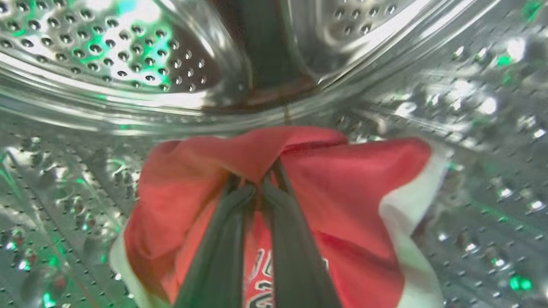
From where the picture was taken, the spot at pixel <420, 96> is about 24.2cm away.
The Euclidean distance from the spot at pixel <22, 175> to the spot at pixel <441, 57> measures 36.4cm.
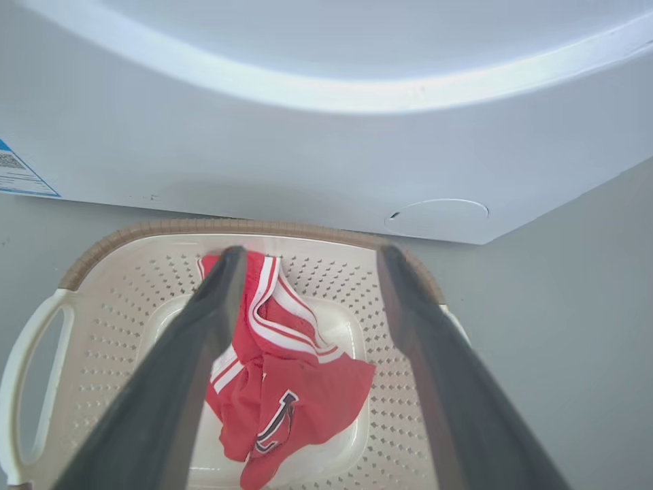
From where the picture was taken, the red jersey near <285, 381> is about 26.5cm away.
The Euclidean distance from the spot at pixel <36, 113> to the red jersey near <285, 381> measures 27.5cm.
